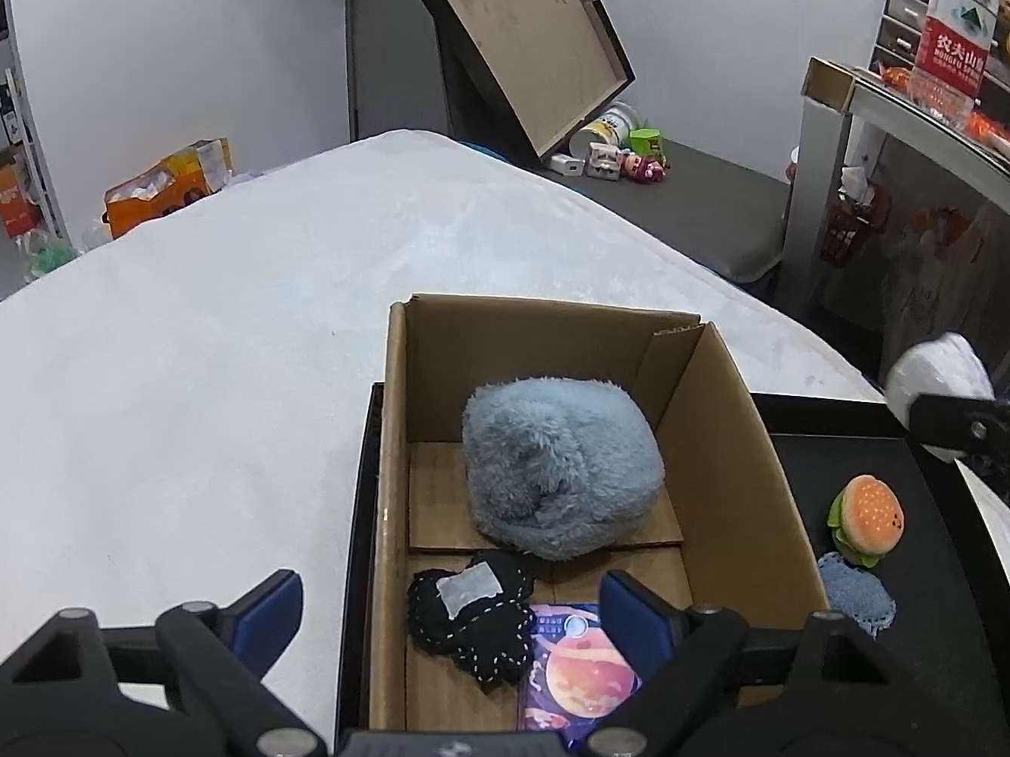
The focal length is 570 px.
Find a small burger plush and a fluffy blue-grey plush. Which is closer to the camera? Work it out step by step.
Small burger plush: at (866, 518), depth ≈ 26.3 cm
Fluffy blue-grey plush: at (558, 469), depth ≈ 21.8 cm
Depths: 21.8 < 26.3
Closer: fluffy blue-grey plush
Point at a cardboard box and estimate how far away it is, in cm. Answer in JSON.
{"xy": [396, 431], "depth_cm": 19.5}
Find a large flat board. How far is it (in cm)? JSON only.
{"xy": [536, 37], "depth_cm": 64.2}
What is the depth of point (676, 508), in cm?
28.0
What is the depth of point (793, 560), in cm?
17.9
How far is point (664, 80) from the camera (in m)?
0.79
